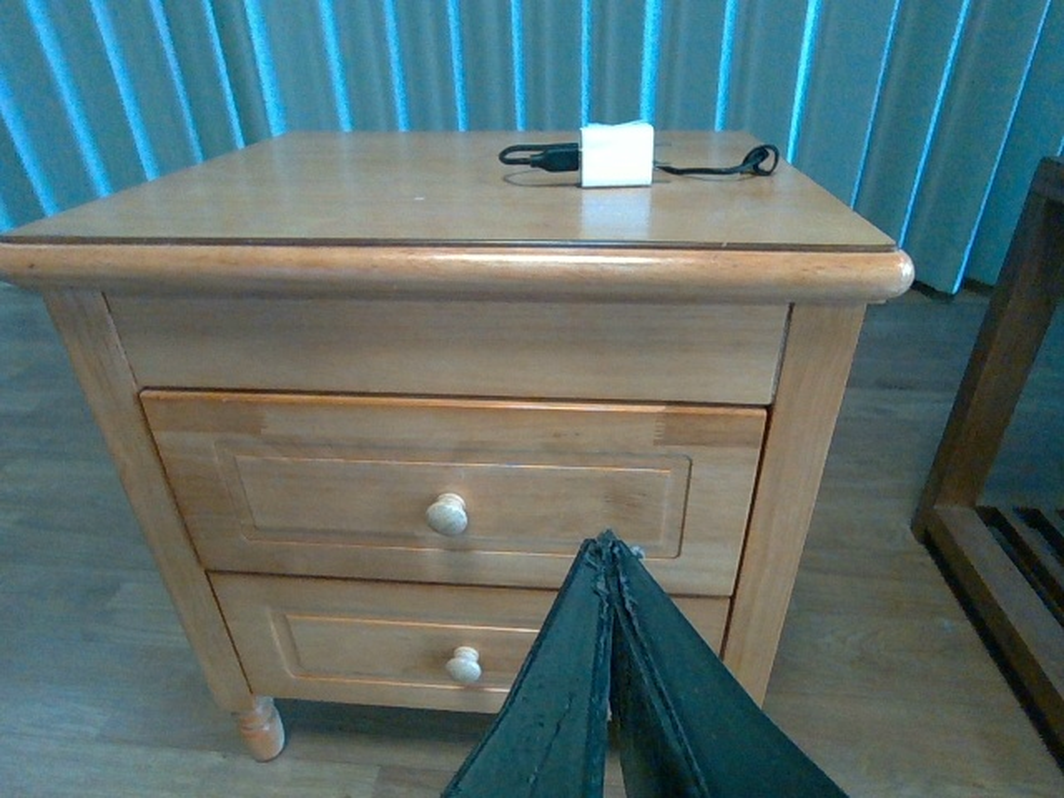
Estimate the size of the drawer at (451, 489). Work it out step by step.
True size ≈ 36.9 cm
Endpoints: (170, 478), (748, 502)
Size in pixels = sqrt((748 - 170)^2 + (502 - 478)^2) = 578 px
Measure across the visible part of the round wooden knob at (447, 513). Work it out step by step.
True size ≈ 2.6 cm
Endpoints: (447, 494), (447, 536)
Size in pixels = 536 - 494 = 42 px
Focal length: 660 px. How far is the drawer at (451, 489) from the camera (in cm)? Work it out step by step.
Depth = focal length * true size / size in pixels = 660 * 36.9 / 578 = 42.1 cm
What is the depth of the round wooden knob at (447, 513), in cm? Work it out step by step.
Depth = focal length * true size / size in pixels = 660 * 2.6 / 42 = 40.9 cm
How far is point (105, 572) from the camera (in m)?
0.85
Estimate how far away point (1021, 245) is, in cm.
71.3
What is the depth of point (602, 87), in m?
1.44
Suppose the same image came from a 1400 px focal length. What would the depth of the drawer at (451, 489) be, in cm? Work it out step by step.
Depth = focal length * true size / size in pixels = 1400 * 36.9 / 578 = 89.4 cm
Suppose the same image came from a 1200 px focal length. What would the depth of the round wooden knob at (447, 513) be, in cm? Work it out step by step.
Depth = focal length * true size / size in pixels = 1200 * 2.6 / 42 = 74.3 cm
